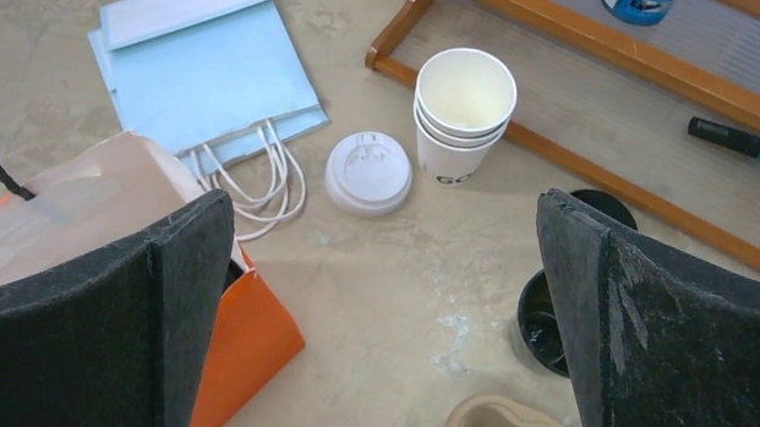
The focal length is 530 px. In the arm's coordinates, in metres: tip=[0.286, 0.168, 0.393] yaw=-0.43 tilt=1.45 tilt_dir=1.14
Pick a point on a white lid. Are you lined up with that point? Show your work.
White lid: at (367, 164)
Spot straight below the gripper: (384, 388)
Gap right in the image ~ -0.018 m
Gap up in the image ~ 0.208 m
Image right, in the arm's axes = (cos(yaw), sin(yaw)) = (cos(-0.43), sin(-0.43)) = (0.909, -0.417)
Image up, in the arm's axes = (-sin(yaw), cos(yaw)) = (0.417, 0.909)
Move = gap right * image right + gap up * image up = -0.018 * (0.909, -0.417) + 0.208 * (0.417, 0.909) = (0.070, 0.197) m
Target = tip + move = (0.286, 0.168) + (0.070, 0.197) = (0.356, 0.365) m
Length of the move = sqrt(0.070**2 + 0.197**2) = 0.209 m
Lined up (within 0.02 m)? 0.209 >= 0.02, so no
